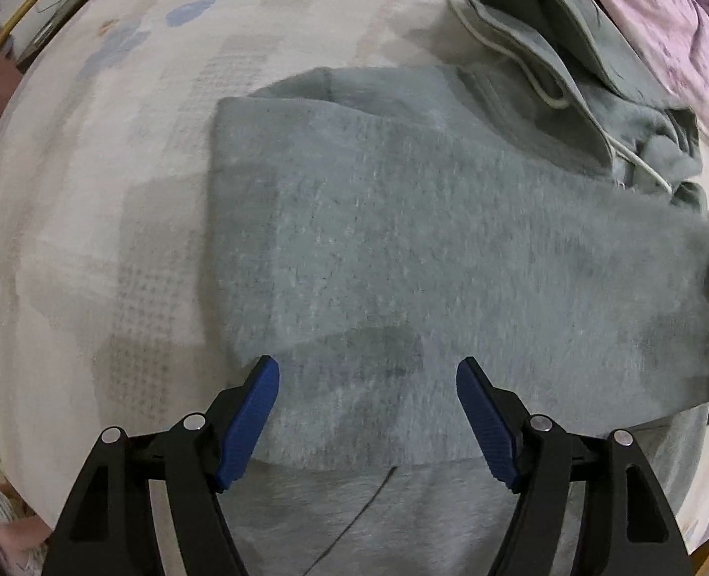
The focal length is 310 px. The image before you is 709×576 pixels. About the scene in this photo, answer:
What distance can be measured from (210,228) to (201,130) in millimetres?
77

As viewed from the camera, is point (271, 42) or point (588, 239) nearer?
point (588, 239)

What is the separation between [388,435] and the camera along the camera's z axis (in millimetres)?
147

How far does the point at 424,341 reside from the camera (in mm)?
153

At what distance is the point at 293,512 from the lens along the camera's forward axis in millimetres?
148

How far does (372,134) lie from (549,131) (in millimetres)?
127

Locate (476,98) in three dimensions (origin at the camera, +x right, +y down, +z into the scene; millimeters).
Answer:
(81, -128, 168)

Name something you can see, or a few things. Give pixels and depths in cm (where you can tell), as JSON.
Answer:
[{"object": "grey hoodie", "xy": [418, 258], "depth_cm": 15.7}, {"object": "pale patterned bedsheet", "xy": [90, 207]}]

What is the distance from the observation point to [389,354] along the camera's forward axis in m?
0.151

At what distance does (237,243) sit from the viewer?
154mm

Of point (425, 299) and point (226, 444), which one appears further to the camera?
point (425, 299)

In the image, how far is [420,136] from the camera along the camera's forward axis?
16.1cm

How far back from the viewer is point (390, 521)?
14.8 centimetres

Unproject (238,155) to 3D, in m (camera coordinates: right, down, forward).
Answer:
(-0.068, -0.077, 0.160)

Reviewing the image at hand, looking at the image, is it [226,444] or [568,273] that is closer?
[226,444]

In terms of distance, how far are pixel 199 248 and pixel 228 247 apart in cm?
2.5

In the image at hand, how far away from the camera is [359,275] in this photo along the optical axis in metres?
0.155

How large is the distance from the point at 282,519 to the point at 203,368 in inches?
4.15
